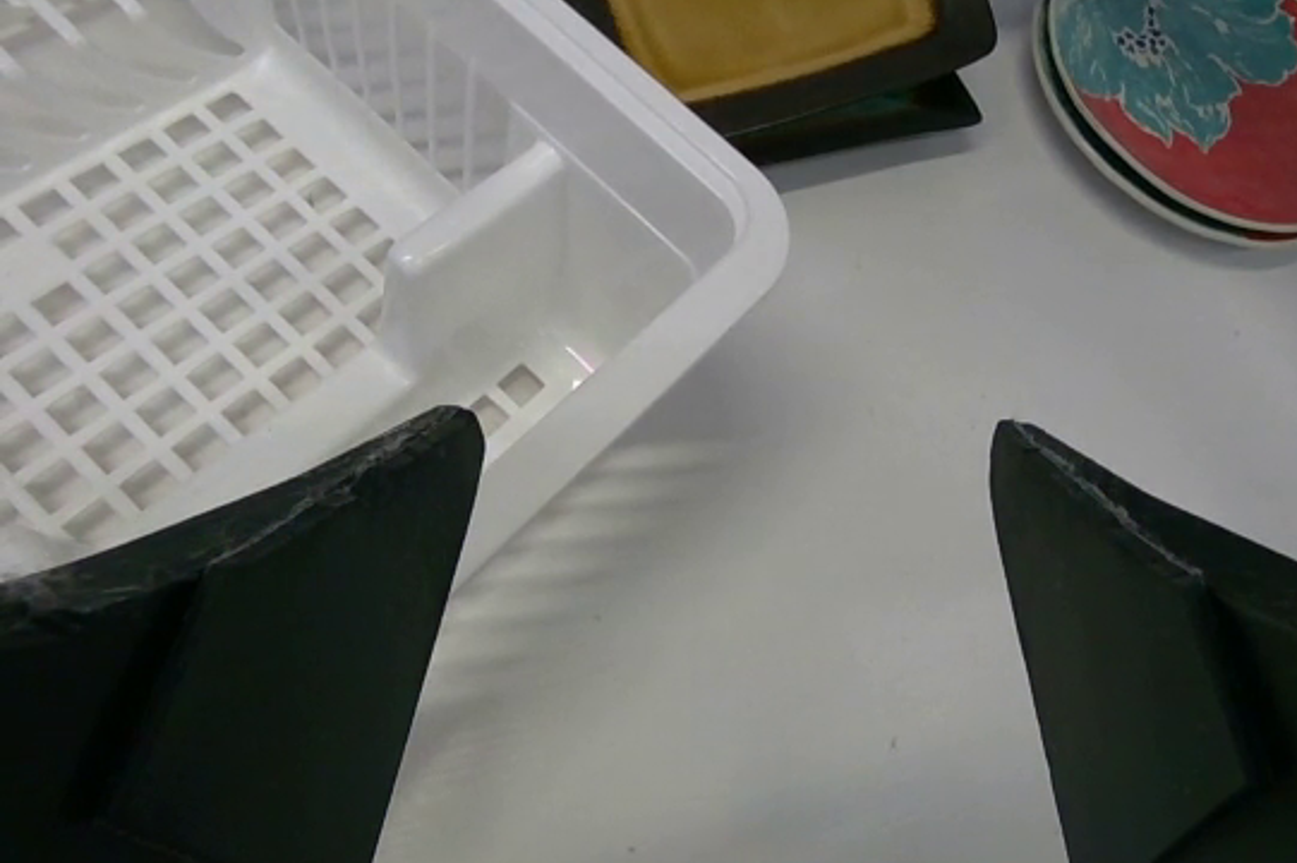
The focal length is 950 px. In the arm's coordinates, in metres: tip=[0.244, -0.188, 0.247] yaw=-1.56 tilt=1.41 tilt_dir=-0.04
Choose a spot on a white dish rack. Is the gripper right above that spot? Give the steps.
White dish rack: pixel (332, 180)
Going straight down, the gripper lands at: (570, 680)
Offset right in the picture ~ -0.124 m
Offset up in the picture ~ 0.196 m
Picture right, in the arm's axes = (cos(yaw), sin(yaw)) = (cos(-1.56), sin(-1.56)) = (0.011, -1.000)
Picture up, in the arm's axes = (-sin(yaw), cos(yaw)) = (1.000, 0.011)
Move = offset right * picture right + offset up * picture up = -0.124 * (0.011, -1.000) + 0.196 * (1.000, 0.011) = (0.195, 0.126) m
Target = tip + move = (0.244, -0.188) + (0.195, 0.126) = (0.439, -0.062) m
Length of the move = sqrt(0.195**2 + 0.126**2) = 0.232 m
Lined up (within 0.02 m)? 0.232 >= 0.02, so no
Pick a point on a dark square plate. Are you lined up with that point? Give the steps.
Dark square plate: pixel (962, 37)
Going straight down, the gripper lands at: (570, 680)
Offset right in the picture ~ 0.147 m
Offset up in the picture ~ 0.291 m
Picture right, in the arm's axes = (cos(yaw), sin(yaw)) = (cos(-1.56), sin(-1.56)) = (0.011, -1.000)
Picture up, in the arm's axes = (-sin(yaw), cos(yaw)) = (1.000, 0.011)
Move = offset right * picture right + offset up * picture up = 0.147 * (0.011, -1.000) + 0.291 * (1.000, 0.011) = (0.293, -0.144) m
Target = tip + move = (0.244, -0.188) + (0.293, -0.144) = (0.537, -0.332) m
Length of the move = sqrt(0.293**2 + (-0.144)**2) = 0.326 m
Lined up (within 0.02 m)? 0.326 >= 0.02, so no
